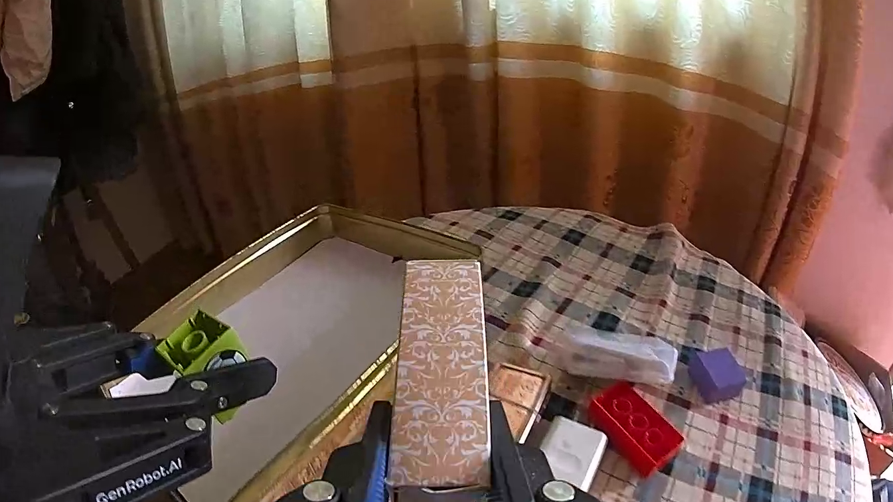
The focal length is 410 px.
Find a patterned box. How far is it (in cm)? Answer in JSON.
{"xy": [441, 445], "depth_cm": 9.6}
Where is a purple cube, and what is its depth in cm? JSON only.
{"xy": [714, 370], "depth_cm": 25.5}
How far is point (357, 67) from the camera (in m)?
0.660
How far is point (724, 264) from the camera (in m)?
0.374
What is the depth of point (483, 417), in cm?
10.0
